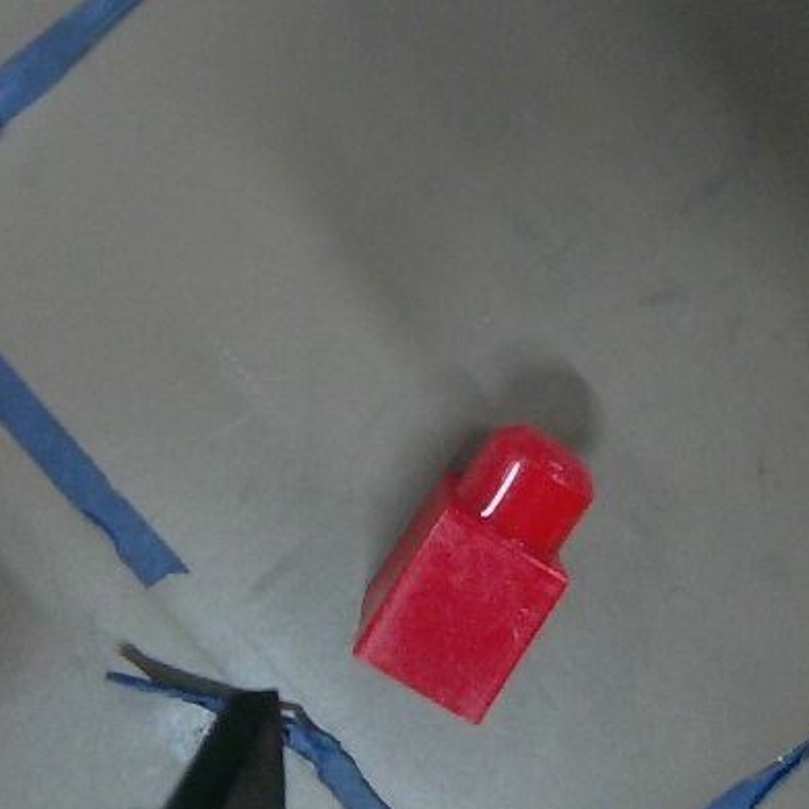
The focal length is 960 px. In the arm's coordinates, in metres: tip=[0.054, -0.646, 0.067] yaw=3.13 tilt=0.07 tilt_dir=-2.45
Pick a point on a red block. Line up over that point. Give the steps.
Red block: at (475, 587)
Going straight down, the gripper lands at: (545, 628)
Offset right in the picture ~ -0.014 m
Offset up in the picture ~ 0.009 m
Picture right, in the arm's axes = (cos(yaw), sin(yaw)) = (cos(3.13), sin(3.13)) = (-1.000, 0.012)
Picture up, in the arm's axes = (-sin(yaw), cos(yaw)) = (-0.012, -1.000)
Move = offset right * picture right + offset up * picture up = -0.014 * (-1.000, 0.012) + 0.009 * (-0.012, -1.000) = (0.014, -0.009) m
Target = tip + move = (0.054, -0.646) + (0.014, -0.009) = (0.068, -0.655) m
Length of the move = sqrt(0.014**2 + (-0.009)**2) = 0.017 m
Lined up already (within 0.02 m)? 0.017 < 0.02, so yes
